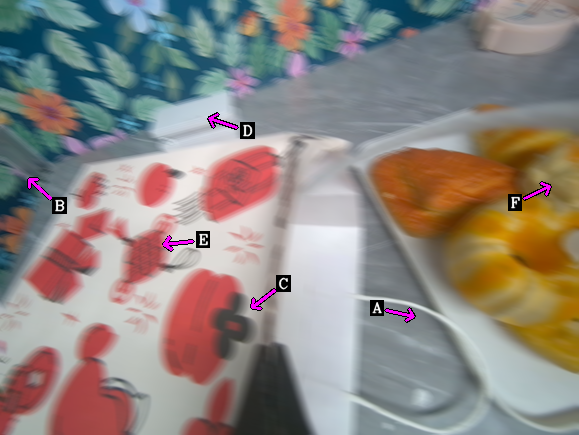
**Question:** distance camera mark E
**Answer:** 16.5cm

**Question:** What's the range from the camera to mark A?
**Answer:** 24.3cm

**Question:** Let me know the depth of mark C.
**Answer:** 12.0cm

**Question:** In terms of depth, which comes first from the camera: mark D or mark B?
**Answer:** mark D

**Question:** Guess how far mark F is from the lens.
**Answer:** 21.1cm

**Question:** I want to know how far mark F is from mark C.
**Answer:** 25.3cm

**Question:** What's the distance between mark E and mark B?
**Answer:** 58.0cm

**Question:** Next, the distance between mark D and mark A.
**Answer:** 37.0cm

